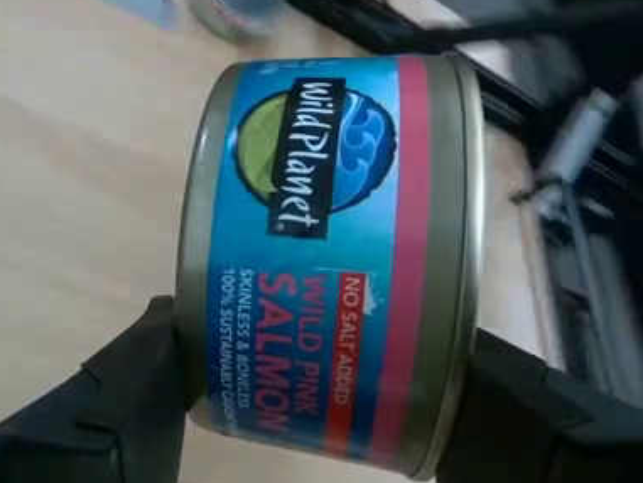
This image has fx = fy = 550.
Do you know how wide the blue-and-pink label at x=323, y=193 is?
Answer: 3.1 cm
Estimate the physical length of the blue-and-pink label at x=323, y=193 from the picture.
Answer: 6.5 cm
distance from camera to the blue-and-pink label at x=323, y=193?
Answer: 7.9 cm
